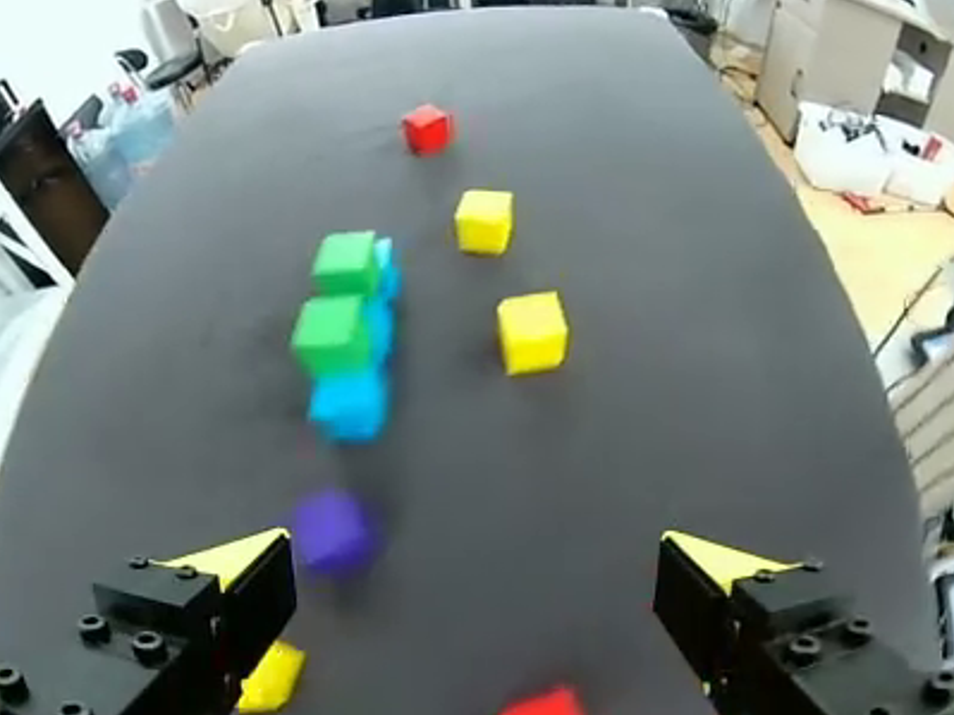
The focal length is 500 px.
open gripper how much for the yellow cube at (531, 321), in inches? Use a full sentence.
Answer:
From the image, the width of the yellow cube at (531, 321) is estimated at 1.4 inches.
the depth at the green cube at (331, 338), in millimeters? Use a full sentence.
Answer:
Relative to the camera, the green cube at (331, 338) sits at a depth of 240 millimeters.
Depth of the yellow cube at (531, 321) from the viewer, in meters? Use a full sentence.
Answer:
In camera coordinates, the yellow cube at (531, 321) has a depth of 0.274 meters.
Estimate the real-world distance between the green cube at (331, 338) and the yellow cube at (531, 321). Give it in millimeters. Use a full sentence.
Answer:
Measured point to point, the green cube at (331, 338) and the yellow cube at (531, 321) are 107 millimeters apart.
